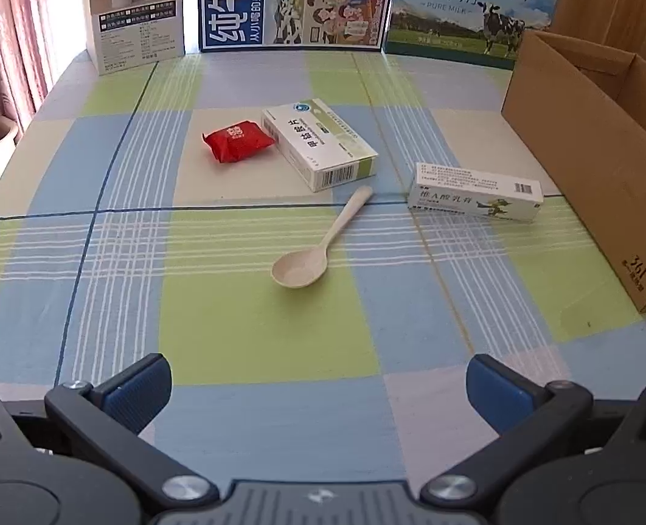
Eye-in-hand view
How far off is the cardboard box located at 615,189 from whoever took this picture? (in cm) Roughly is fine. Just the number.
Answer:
36
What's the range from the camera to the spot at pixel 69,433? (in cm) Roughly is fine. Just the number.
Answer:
8
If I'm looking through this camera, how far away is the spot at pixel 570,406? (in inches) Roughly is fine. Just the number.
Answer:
3
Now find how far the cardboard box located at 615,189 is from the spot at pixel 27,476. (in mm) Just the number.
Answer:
457
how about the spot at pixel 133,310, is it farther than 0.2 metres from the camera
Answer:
yes
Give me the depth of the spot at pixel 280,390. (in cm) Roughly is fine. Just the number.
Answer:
28
